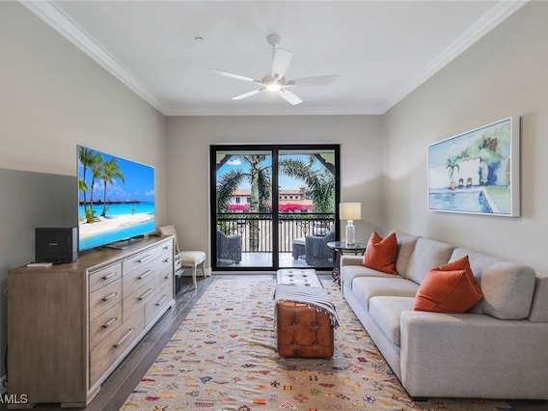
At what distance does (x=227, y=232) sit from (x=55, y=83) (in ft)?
11.1

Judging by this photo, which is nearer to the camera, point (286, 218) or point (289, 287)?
point (289, 287)

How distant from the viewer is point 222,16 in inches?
96.3

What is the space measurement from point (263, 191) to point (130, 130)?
236 cm

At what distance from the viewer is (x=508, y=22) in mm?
2312

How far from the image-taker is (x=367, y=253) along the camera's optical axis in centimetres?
367

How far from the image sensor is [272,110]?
4.93 m

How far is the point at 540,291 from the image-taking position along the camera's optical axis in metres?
1.87

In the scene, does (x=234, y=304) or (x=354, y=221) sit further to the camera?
(x=354, y=221)

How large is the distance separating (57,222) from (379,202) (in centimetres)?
459

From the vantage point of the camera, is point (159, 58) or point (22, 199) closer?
point (22, 199)

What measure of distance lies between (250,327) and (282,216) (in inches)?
97.7

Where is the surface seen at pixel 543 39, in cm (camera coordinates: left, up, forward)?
(-189, 117, 203)

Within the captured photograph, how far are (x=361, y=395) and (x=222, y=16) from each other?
315 cm

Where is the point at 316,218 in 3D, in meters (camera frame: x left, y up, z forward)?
(-0.78, -0.24, 5.25)

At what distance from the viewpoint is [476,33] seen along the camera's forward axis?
2623 millimetres

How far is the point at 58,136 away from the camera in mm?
2428

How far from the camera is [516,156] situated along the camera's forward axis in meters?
2.22

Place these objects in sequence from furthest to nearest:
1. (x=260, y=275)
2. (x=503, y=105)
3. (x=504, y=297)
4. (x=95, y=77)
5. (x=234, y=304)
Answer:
(x=260, y=275), (x=234, y=304), (x=95, y=77), (x=503, y=105), (x=504, y=297)

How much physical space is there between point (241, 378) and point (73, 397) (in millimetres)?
1106

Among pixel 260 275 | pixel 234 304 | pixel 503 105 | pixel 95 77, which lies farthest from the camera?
pixel 260 275

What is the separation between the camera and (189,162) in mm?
5038

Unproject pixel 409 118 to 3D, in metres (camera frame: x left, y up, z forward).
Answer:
(-1.90, 1.23, 4.05)
